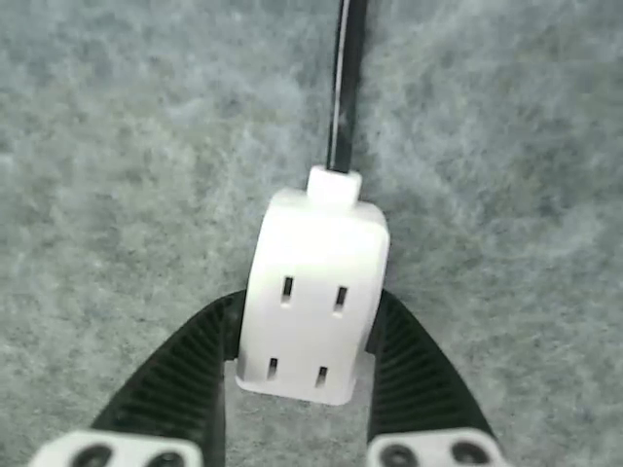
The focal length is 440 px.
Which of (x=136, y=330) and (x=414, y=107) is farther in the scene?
(x=136, y=330)

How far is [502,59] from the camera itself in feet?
0.32

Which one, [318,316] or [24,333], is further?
[24,333]

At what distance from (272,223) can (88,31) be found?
5.8 cm

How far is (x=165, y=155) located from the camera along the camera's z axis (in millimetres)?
107

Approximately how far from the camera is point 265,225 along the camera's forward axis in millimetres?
96

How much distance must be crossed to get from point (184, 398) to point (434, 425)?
0.05m

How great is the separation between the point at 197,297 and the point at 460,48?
0.305ft

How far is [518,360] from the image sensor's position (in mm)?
133

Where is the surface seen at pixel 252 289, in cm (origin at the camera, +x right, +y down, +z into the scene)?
(-1.6, 1.3, 10.1)

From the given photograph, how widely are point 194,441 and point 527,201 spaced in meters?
0.09

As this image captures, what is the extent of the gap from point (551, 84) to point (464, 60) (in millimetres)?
21

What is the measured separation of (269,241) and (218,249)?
28 mm

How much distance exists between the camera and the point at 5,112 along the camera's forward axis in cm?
10.3

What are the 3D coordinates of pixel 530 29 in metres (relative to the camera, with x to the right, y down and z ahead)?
(0.044, -0.044, 0.094)

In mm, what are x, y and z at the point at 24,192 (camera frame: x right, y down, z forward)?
(-75, -11, 112)

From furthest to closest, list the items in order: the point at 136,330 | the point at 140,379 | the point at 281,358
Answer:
the point at 136,330
the point at 281,358
the point at 140,379

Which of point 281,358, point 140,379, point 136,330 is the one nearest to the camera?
point 140,379

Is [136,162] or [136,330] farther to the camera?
[136,330]

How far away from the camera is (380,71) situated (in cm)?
9.8

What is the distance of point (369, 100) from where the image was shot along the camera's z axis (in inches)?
3.96

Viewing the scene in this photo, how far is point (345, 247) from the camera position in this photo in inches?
3.76

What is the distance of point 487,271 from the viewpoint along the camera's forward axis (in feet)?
0.39
